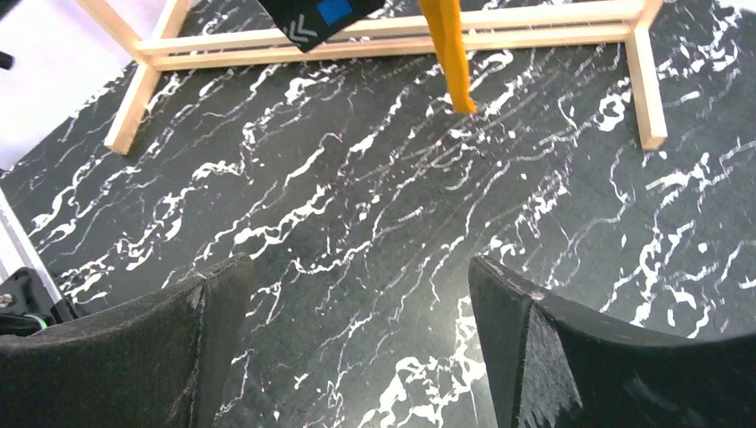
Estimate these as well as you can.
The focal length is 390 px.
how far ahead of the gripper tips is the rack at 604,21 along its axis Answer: That'd be 325 millimetres.
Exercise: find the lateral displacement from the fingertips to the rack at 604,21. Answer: About 247 millimetres to the right, I think.
